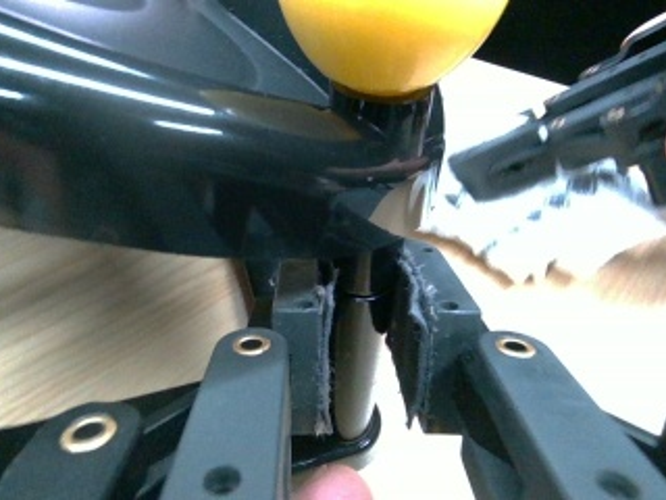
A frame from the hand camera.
From the viewpoint of this photo, the pale slim post seen at (354,365) is 105 mm away.
Seen from the camera, of the point at (175,280) and the point at (386,371) the further one is the point at (175,280).
The camera sees the point at (15,355) at a depth of 163 mm.
The distance of the point at (538,426) from the pale slim post seen at (354,365) is about 53 mm.
With the point at (538,426) set to zero depth, the point at (423,415) sits at 26 mm.
From the lens, the point at (567,344) is about 183 mm away.
As the crow flies, the point at (15,355) to the point at (567,344) is 213 mm.
